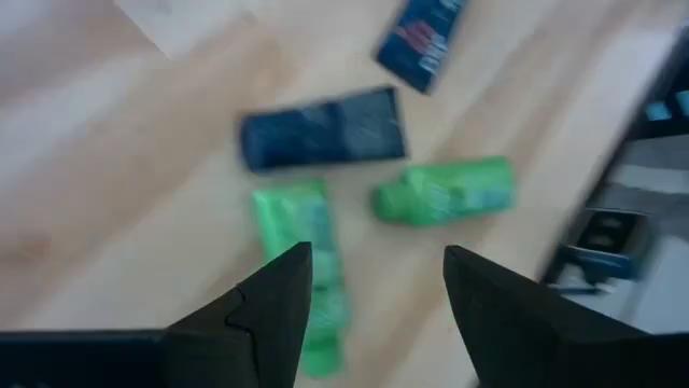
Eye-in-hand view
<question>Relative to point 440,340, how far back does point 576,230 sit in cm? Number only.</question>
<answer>5</answer>
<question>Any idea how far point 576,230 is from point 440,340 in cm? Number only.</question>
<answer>15</answer>
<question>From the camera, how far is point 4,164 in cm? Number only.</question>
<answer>13</answer>
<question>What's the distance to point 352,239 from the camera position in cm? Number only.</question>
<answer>20</answer>
